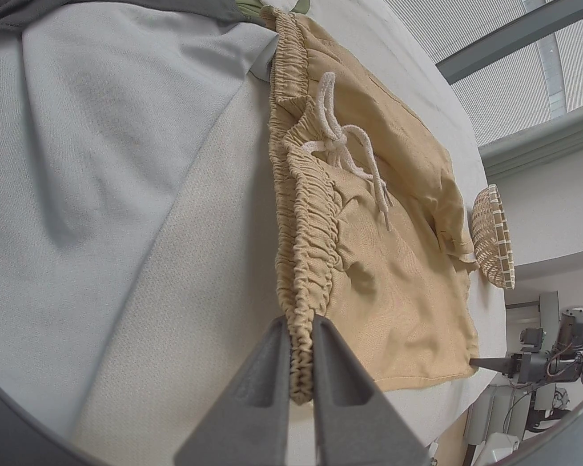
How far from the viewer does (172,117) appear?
0.12 m

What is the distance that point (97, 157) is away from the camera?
0.288ft

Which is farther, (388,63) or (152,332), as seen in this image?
(388,63)

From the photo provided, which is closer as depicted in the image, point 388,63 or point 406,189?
point 406,189

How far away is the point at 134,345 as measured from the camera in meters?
0.10

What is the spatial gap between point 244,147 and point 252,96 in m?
0.05

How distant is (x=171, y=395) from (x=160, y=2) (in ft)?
0.79

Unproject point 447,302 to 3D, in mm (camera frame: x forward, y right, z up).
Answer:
(300, 229, -110)

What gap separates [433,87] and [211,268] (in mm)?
854

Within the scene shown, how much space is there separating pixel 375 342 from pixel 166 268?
0.17 m

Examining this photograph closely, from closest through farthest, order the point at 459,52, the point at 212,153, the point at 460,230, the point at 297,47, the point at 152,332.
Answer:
1. the point at 152,332
2. the point at 212,153
3. the point at 297,47
4. the point at 460,230
5. the point at 459,52

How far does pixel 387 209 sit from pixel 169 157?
0.17 meters

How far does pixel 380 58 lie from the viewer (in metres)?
0.35

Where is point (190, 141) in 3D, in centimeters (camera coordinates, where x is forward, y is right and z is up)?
(12.8, -6.3, 5.5)

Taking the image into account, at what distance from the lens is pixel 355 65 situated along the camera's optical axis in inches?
8.34

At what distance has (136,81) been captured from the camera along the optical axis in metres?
0.10

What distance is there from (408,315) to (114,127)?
287 mm

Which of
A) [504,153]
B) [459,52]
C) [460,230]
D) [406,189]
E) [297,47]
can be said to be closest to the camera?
[297,47]

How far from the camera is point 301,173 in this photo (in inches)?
4.73

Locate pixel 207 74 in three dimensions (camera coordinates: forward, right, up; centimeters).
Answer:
(13.3, -6.0, 11.0)

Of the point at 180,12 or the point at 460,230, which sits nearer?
the point at 180,12

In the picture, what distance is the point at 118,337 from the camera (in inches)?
3.74

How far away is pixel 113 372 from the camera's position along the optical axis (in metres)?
0.09
